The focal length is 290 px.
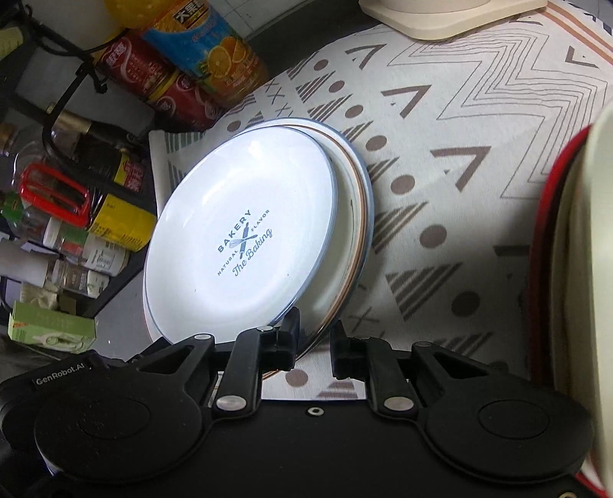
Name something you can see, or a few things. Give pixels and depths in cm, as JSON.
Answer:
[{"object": "patterned cloth", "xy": [459, 153], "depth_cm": 16.8}]

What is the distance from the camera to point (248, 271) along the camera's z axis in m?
0.178

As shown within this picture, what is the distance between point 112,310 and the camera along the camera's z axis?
34.2 centimetres

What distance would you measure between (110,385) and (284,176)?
0.506 ft

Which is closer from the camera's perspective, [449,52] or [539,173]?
[539,173]

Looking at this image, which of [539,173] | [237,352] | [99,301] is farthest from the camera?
[99,301]

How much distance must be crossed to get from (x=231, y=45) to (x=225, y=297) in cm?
26.9

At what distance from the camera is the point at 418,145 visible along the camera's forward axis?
18.6cm

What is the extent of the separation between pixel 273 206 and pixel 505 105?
192mm

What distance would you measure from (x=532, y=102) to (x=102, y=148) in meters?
0.404

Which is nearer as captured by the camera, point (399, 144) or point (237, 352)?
point (237, 352)

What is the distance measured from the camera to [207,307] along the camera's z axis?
18.4cm

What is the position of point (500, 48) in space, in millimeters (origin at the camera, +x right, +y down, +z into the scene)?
(172, -189, 170)

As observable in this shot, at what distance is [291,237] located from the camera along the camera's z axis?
0.551ft

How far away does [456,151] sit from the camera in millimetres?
170

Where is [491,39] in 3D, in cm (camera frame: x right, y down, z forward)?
(17.1, -20.5, 17.6)

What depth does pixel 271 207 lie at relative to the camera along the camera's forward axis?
0.181 m

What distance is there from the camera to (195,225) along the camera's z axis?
0.684ft
